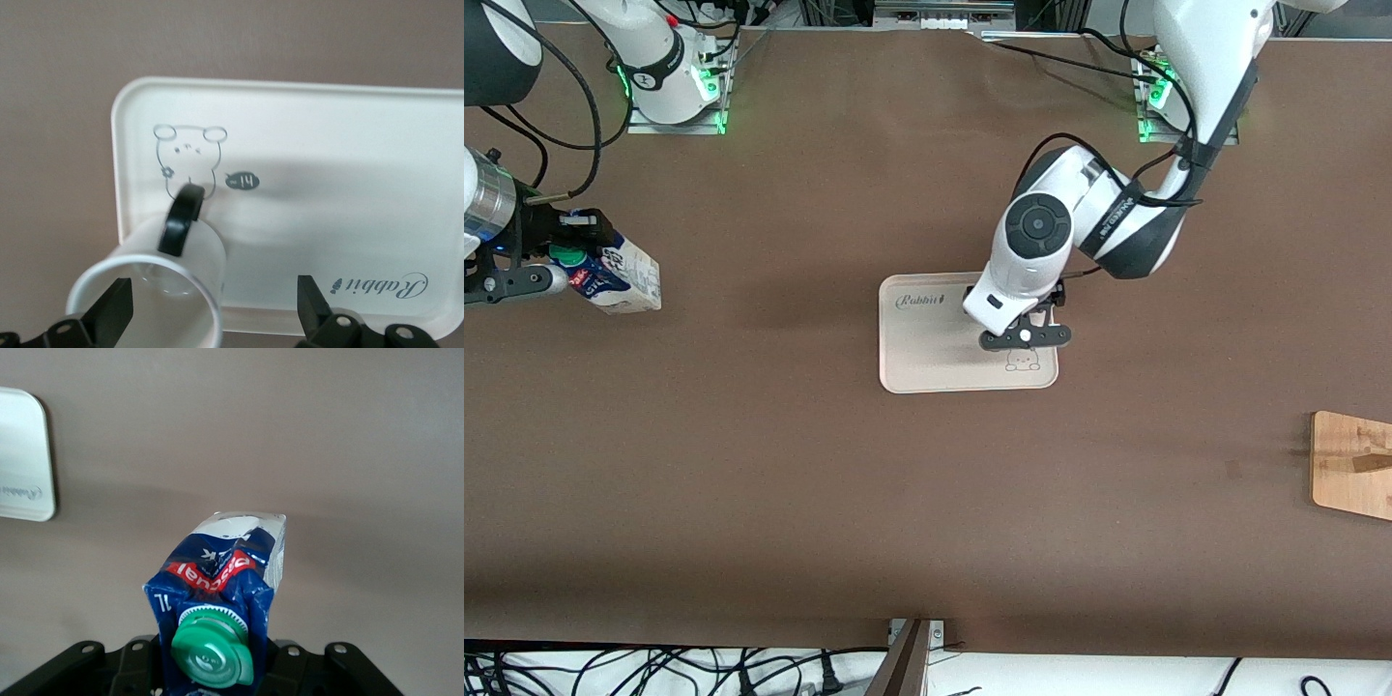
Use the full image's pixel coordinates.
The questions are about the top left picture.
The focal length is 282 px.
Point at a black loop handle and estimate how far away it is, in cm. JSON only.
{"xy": [182, 218], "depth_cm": 17.2}
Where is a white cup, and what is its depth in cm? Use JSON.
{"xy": [206, 250], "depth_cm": 20.2}
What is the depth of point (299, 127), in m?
0.225
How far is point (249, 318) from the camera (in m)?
0.261
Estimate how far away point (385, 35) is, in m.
0.208
